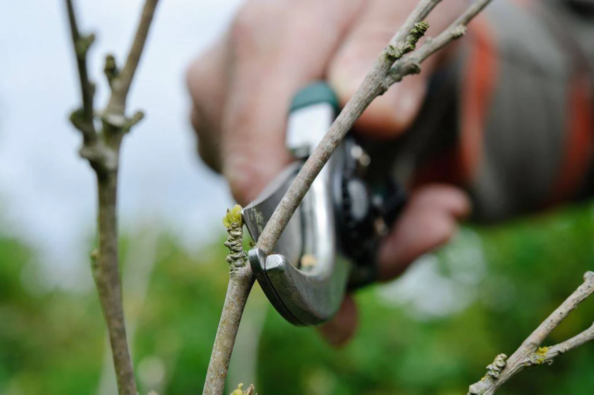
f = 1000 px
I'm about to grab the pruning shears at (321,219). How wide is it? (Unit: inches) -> About 1.9 inches.
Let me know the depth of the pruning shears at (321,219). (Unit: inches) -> About 12.5 inches.
